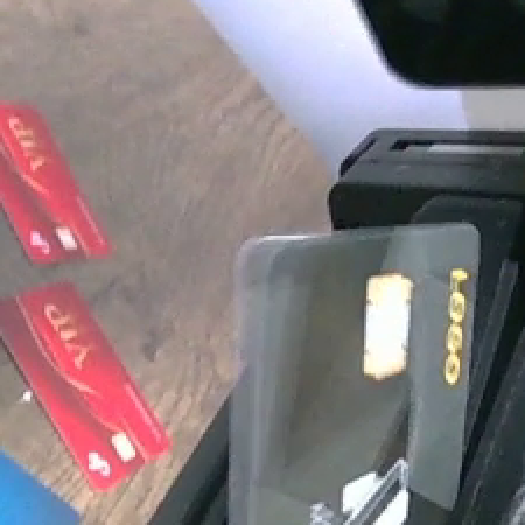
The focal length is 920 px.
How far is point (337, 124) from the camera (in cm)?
72.2
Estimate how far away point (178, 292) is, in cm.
45.7
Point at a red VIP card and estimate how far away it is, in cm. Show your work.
Pixel: (64, 355)
Opposite edges: (25, 292), (136, 470)
Apparent size = sqrt((136 - 25)**2 + (470 - 292)**2) = 210 px
Physical size ~ 8.6 cm
Depth = focal length * physical size / apparent size = 920 * 8.6 / 210 = 37.7 cm
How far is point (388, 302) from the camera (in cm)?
10.4
